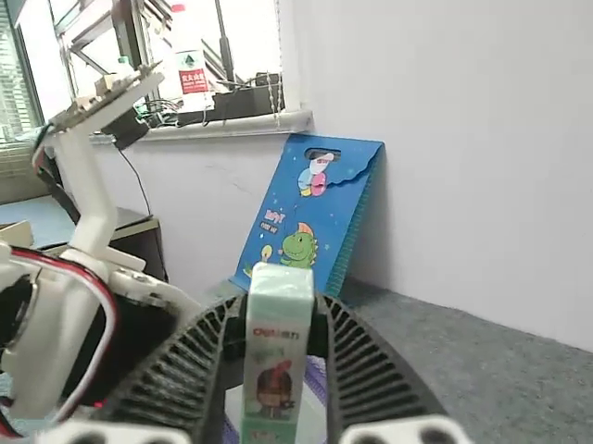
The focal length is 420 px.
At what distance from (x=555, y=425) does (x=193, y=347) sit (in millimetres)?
375

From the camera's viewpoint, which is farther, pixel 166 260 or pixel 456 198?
pixel 166 260

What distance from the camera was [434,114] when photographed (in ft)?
1.69

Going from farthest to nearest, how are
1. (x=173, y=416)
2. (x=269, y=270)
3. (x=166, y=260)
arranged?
1. (x=166, y=260)
2. (x=269, y=270)
3. (x=173, y=416)

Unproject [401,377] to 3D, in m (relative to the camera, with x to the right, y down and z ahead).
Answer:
(0.022, 0.035, 0.094)

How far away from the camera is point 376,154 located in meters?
0.58

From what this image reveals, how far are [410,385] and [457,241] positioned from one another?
46.9 cm

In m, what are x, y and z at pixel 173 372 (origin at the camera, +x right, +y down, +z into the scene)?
(-0.029, 0.033, 0.093)

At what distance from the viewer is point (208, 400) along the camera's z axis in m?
0.09

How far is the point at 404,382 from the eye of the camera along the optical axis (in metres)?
0.09

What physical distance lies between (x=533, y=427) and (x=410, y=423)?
1.153ft

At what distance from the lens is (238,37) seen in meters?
0.89

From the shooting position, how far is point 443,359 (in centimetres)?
45.5

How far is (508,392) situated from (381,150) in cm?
33.1

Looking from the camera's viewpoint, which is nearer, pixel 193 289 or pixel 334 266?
pixel 334 266

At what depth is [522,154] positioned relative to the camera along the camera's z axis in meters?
0.45

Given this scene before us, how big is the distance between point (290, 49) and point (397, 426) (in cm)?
67.4

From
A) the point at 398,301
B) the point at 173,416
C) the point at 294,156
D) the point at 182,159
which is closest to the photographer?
the point at 173,416

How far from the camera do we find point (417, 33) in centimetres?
50.7

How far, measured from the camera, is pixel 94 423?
0.249ft

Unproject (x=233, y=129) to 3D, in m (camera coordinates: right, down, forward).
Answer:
(-0.140, -0.182, 0.820)

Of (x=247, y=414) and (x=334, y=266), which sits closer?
(x=247, y=414)

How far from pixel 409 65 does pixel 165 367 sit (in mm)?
515
